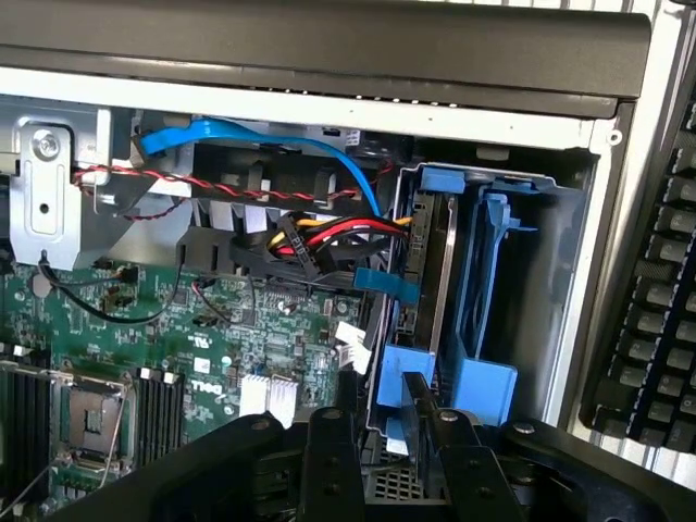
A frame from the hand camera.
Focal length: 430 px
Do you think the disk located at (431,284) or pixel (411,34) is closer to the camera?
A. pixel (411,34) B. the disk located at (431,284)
A.
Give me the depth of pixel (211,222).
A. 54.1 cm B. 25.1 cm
B.
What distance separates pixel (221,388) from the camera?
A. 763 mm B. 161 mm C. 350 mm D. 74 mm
C.
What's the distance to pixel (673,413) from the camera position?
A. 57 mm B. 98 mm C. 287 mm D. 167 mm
C.
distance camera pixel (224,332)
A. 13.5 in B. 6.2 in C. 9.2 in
A.
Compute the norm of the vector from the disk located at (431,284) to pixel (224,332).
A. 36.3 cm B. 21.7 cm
B.
